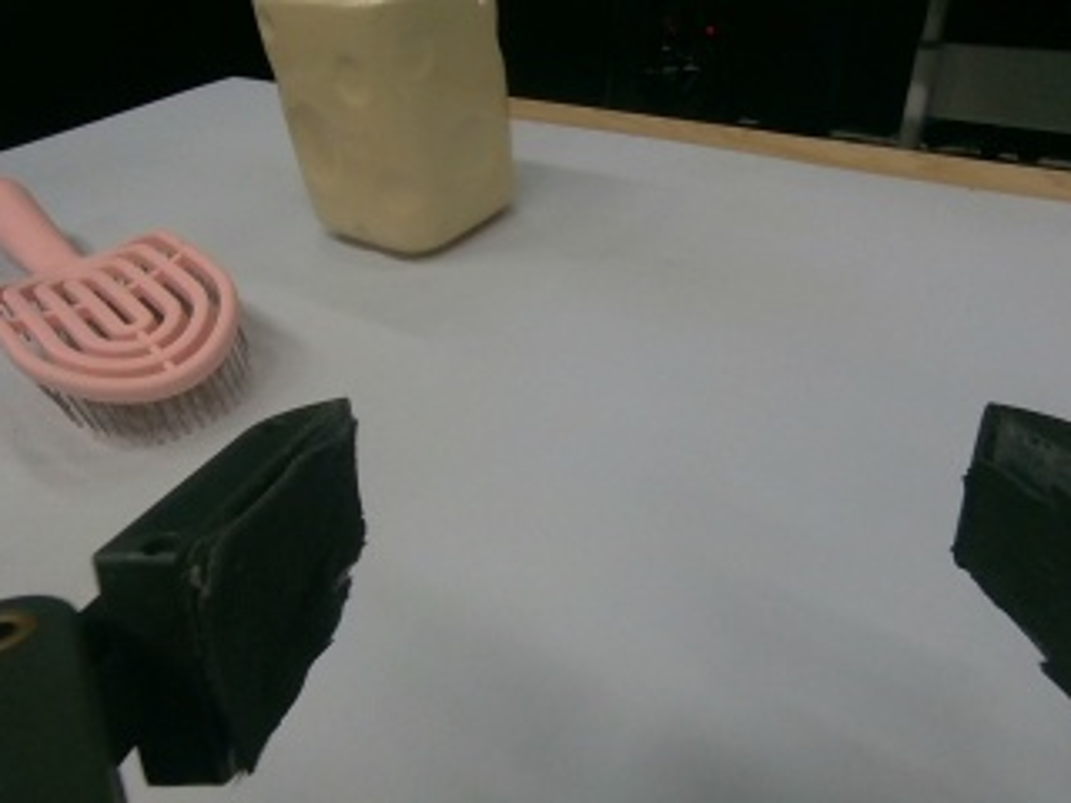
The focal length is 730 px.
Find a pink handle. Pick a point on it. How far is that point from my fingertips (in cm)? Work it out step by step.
Where the fingertips would meet: at (641, 443), depth ≈ 11.2 cm
Pink handle: at (1, 209), depth ≈ 33.6 cm
Ahead = object depth − fingertip depth = 33.6 − 11.2 = 22.4 cm
Right of the fingertips ≈ -28.0 cm
Down from the fingertips ≈ -9.6 cm
Straight-line distance = √(ahead² + right² + down²) = √(22.4² + (-28.0)² + (-9.6)²) = 37.1 cm
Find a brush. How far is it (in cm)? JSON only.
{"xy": [115, 326], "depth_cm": 24.8}
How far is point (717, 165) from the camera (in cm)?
41.4
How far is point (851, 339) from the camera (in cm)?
27.0
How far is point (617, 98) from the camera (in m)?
1.592
